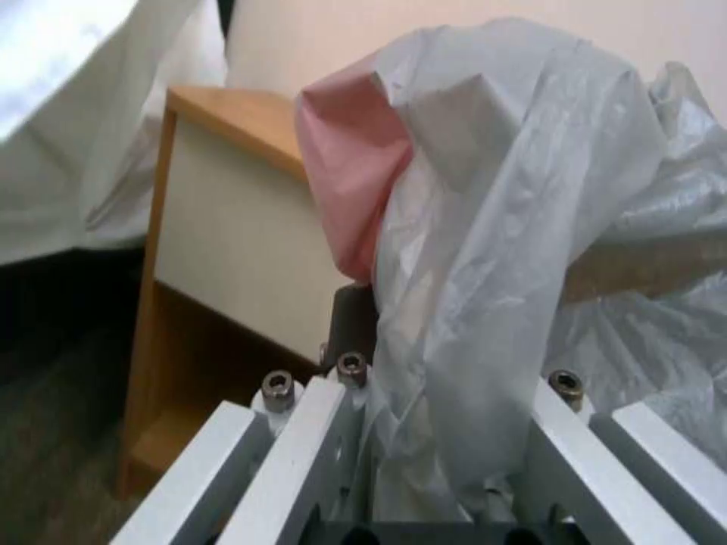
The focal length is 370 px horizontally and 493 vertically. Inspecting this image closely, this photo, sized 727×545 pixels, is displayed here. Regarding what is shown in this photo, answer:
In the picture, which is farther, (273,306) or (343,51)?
(343,51)

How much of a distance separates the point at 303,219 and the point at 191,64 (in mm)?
290

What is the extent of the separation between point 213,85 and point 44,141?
1.204ft

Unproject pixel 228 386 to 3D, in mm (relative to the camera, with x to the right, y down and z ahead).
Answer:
(-238, 150, 646)

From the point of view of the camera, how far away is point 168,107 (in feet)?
1.174

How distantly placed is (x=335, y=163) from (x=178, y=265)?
35.3cm

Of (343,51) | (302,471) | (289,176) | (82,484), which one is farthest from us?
(343,51)

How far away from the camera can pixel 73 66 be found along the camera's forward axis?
5.78 inches

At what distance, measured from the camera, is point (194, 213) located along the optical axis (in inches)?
15.13

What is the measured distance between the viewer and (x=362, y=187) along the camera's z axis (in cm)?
11.0

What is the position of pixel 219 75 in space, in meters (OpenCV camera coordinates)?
(-0.230, -0.233, 0.583)

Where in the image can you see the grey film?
[469, 250]

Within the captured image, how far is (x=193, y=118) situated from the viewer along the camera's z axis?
35.2 cm

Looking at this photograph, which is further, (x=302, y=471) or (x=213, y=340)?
(x=213, y=340)

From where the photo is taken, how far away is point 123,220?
43.0cm

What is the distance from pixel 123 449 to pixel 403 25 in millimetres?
638

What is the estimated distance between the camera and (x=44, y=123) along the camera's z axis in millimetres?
225

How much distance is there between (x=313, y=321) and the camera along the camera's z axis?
1.323ft
